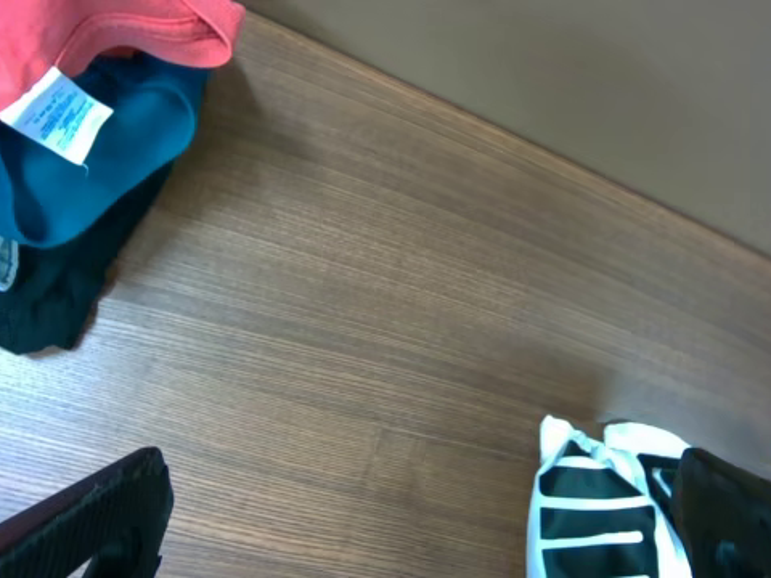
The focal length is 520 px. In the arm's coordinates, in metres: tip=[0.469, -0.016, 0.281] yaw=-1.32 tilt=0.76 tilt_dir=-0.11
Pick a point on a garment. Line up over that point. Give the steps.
Garment: pixel (16, 193)
Spot straight below the gripper: (287, 432)
Gap right in the image ≈ -0.149 m
Gap up in the image ≈ 0.117 m
Image right, in the arm's axes = (cos(yaw), sin(yaw)) = (cos(-1.32), sin(-1.32)) = (0.248, -0.969)
Image up, in the arm's axes = (-sin(yaw), cos(yaw)) = (0.969, 0.248)
Move = gap right × image right + gap up × image up = -0.149 × (0.248, -0.969) + 0.117 × (0.969, 0.248) = (0.076, 0.173) m
Target = tip + move = (0.469, -0.016) + (0.076, 0.173) = (0.545, 0.157) m
Distance to move = √(0.076² + 0.173²) = 0.189 m
Lined up to begin with (within 0.02 m)? 0.189 ≥ 0.02, so no
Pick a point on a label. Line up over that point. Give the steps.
Label: pixel (57, 114)
Spot straight below the gripper: (287, 432)
Gap right in the image ≈ -0.130 m
Gap up in the image ≈ 0.150 m
Image right, in the arm's axes = (cos(yaw), sin(yaw)) = (cos(-1.32), sin(-1.32)) = (0.248, -0.969)
Image up, in the arm's axes = (-sin(yaw), cos(yaw)) = (0.969, 0.248)
Move = gap right × image right + gap up × image up = -0.130 × (0.248, -0.969) + 0.150 × (0.969, 0.248) = (0.113, 0.163) m
Target = tip + move = (0.469, -0.016) + (0.113, 0.163) = (0.582, 0.147) m
Distance to move = √(0.113² + 0.163²) = 0.198 m
Lined up to begin with (within 0.02 m)? 0.198 ≥ 0.02, so no
